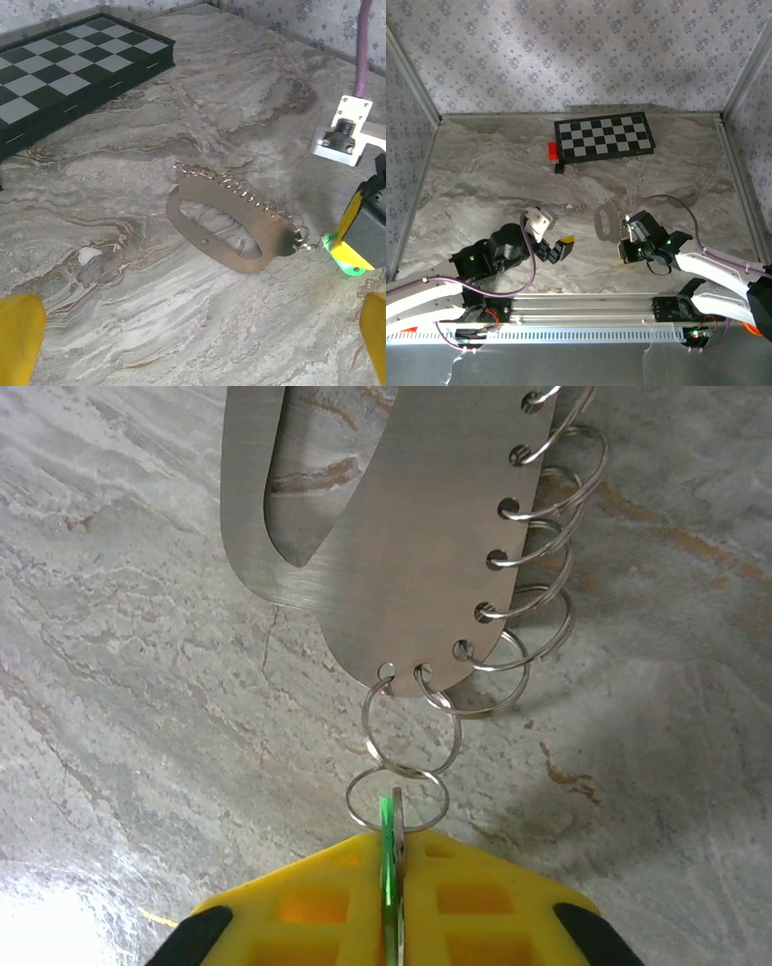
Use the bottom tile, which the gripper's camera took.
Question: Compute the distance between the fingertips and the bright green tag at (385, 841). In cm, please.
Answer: 1.6 centimetres

